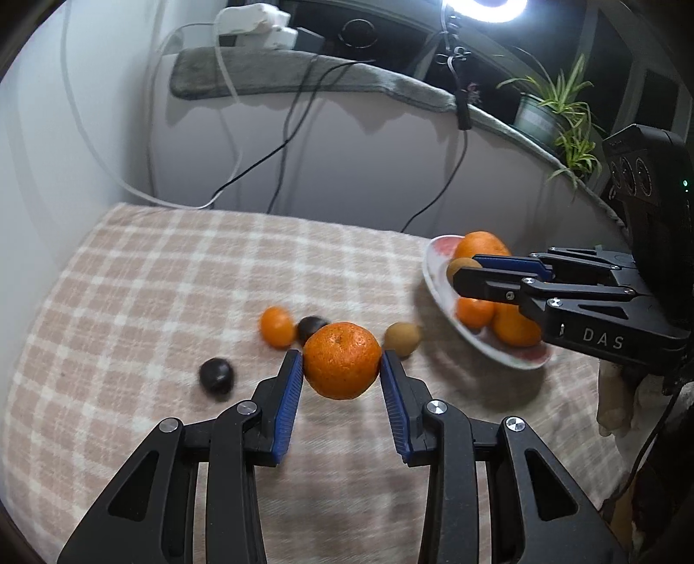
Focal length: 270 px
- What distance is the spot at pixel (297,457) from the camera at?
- The estimated depth of the spot at pixel (297,457) from the camera is 13.2 centimeters.
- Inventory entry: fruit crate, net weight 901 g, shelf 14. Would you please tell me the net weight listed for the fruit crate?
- The listed net weight of the fruit crate is 901 g.
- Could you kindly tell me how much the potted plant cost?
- I'm sorry, but the photo doesn't show what the plant cost, so I can't tell.
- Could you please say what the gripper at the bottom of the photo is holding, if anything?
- An orange citrus fruit
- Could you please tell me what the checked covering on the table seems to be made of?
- Woven fabric
